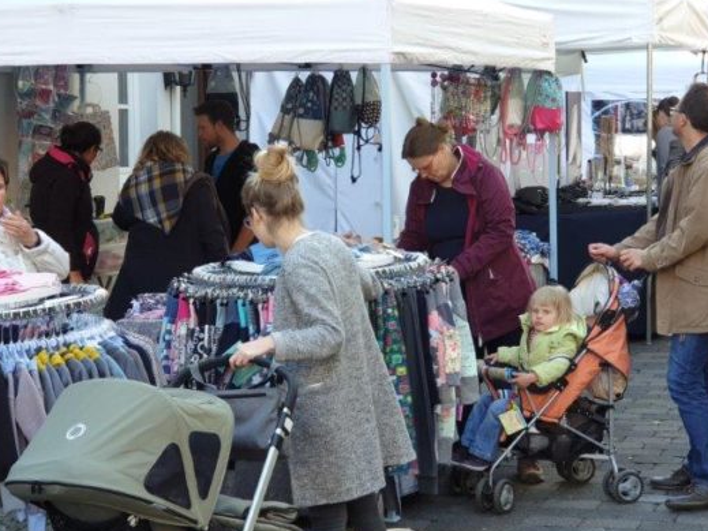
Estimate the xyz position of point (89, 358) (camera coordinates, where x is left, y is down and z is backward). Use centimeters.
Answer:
(92, 32, -546)

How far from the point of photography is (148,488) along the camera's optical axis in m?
4.19

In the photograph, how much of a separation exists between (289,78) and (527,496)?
7.22 meters

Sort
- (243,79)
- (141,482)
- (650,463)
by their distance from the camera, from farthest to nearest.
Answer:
(243,79) → (650,463) → (141,482)

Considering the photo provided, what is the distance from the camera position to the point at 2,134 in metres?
10.3

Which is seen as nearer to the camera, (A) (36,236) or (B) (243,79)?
(A) (36,236)

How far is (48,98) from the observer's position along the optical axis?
1001 centimetres

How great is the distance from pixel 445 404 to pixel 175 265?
2.21 metres

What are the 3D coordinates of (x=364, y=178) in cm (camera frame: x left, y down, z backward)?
(-10, -81, -1463)

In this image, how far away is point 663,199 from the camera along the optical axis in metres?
7.22

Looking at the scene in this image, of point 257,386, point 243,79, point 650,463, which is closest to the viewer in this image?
point 257,386

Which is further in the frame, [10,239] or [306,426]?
[10,239]

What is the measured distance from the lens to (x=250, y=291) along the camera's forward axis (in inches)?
241

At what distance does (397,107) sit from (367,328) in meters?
8.98

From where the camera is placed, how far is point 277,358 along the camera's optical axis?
16.3ft

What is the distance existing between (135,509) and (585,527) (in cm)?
321

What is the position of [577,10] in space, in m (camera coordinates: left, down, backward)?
(-1.69, -1.92, -11.86)

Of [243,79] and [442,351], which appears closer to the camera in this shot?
[442,351]

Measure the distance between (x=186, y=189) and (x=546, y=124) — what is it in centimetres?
276

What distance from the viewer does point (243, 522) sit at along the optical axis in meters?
4.78

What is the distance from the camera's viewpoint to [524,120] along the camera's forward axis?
1003 cm

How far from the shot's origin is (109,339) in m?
5.68

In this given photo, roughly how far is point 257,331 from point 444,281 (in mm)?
1032
